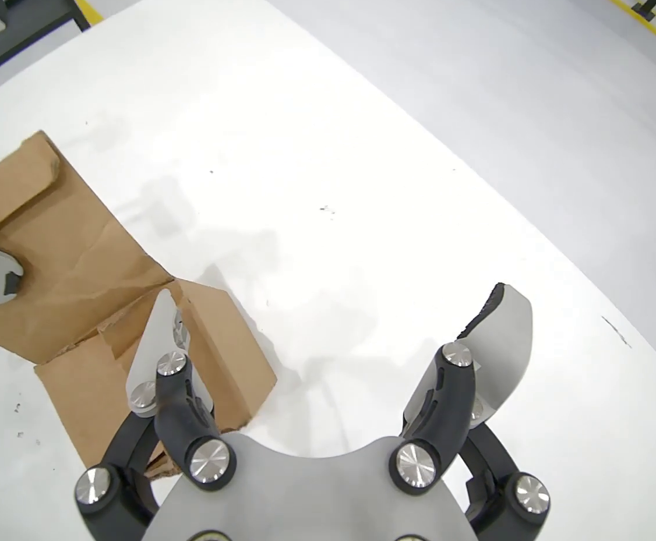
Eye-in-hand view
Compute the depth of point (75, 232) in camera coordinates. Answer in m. Roughly 0.111 m
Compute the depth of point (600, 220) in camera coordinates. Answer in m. Roughly 0.995 m
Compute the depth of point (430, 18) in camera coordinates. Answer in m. Roughly 1.236 m
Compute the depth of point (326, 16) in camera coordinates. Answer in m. Roughly 1.223 m
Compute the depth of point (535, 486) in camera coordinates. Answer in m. Roughly 0.064 m
